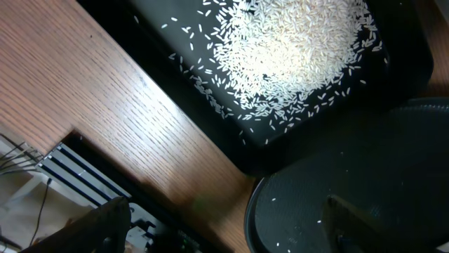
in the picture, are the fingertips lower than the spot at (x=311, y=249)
No.
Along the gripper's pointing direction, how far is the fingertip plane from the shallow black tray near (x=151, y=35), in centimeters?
15.7 cm.
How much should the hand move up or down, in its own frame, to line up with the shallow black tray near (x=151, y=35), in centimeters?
Up by 5.7 cm.
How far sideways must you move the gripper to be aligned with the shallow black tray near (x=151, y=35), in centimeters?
Left by 7.0 cm.
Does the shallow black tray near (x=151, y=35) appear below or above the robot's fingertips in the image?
Above.
